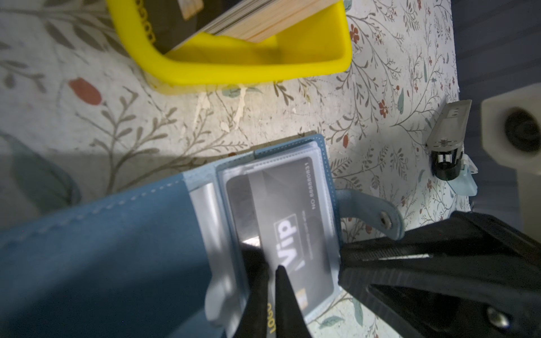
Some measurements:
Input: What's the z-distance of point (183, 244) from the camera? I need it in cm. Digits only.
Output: 7.8
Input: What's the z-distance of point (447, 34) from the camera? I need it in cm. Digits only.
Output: 36.6
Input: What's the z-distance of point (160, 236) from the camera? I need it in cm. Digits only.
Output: 7.3
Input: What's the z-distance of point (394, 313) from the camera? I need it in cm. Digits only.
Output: 10.1
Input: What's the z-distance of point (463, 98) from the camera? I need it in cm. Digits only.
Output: 43.8
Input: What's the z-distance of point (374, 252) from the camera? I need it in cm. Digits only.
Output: 11.0
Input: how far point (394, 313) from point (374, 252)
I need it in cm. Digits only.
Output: 2.9
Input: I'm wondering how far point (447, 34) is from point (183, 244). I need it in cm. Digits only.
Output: 54.9
